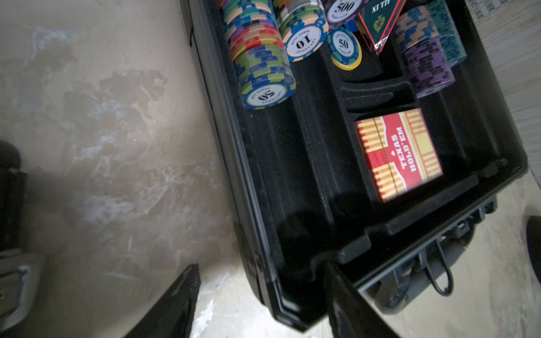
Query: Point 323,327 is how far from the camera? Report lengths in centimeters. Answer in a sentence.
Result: Point 323,327 is at a depth of 13.8 cm.
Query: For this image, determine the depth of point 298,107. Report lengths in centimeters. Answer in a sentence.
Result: The range from the camera to point 298,107 is 13.7 cm.
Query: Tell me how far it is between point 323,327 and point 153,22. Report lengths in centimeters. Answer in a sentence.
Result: The real-world distance between point 323,327 and point 153,22 is approximately 24.0 cm.
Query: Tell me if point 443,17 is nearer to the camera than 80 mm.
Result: no
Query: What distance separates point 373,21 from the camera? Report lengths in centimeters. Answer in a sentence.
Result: The distance between the lens and point 373,21 is 15.8 cm.
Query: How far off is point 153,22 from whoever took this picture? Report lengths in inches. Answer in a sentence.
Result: The camera is separated from point 153,22 by 5.3 in.
